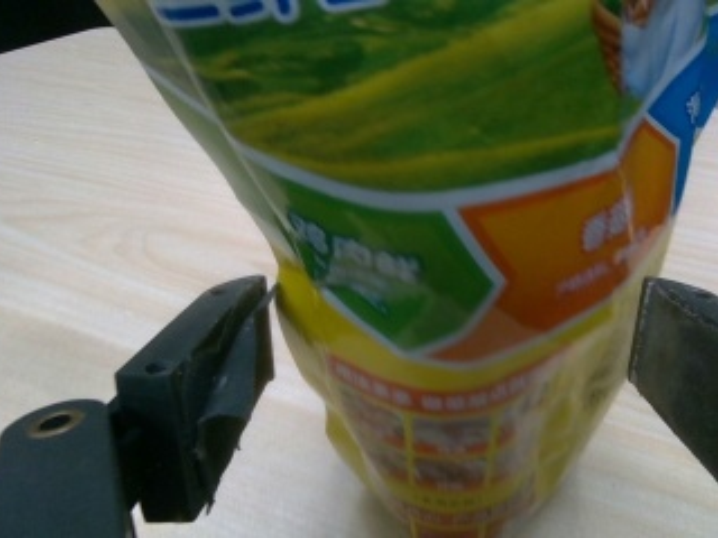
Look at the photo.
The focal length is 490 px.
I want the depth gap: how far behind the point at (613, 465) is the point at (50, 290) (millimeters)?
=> 91
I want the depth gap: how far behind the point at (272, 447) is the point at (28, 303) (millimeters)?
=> 68
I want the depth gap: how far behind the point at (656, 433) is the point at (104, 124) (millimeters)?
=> 237
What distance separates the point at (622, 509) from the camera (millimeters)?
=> 149
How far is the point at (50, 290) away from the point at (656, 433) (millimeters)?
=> 275
